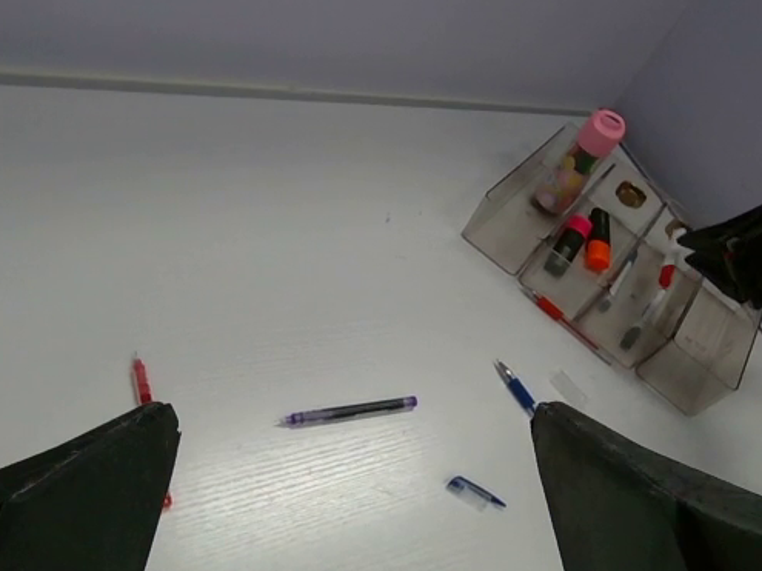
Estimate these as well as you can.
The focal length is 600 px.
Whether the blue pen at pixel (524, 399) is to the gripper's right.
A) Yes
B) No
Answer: A) Yes
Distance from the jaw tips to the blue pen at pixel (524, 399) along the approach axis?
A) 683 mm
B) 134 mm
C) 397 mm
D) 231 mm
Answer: D) 231 mm
